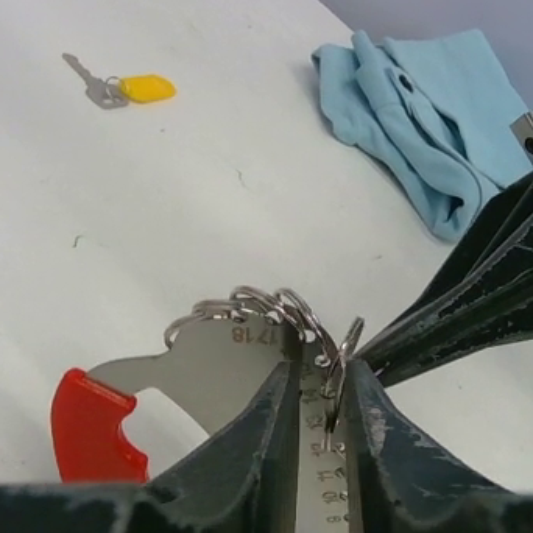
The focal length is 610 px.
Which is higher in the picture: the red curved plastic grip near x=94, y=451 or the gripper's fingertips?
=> The gripper's fingertips.
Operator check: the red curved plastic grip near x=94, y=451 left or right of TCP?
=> Left.
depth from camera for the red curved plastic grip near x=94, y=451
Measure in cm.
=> 18.2 centimeters.
